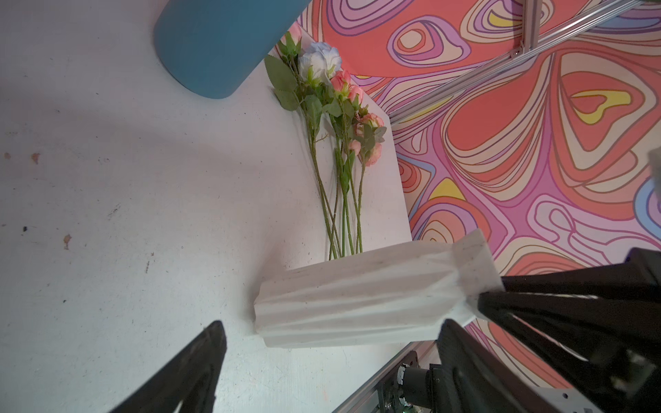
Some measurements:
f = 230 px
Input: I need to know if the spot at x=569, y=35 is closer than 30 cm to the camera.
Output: nope
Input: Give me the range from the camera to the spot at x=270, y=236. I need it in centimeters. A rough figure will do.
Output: 33 cm
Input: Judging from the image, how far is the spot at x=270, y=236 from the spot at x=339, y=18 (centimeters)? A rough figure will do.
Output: 54 cm
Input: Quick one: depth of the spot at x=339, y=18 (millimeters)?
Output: 568 mm
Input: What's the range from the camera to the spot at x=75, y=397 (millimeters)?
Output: 165 mm
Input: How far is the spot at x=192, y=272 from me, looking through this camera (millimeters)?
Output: 241 mm
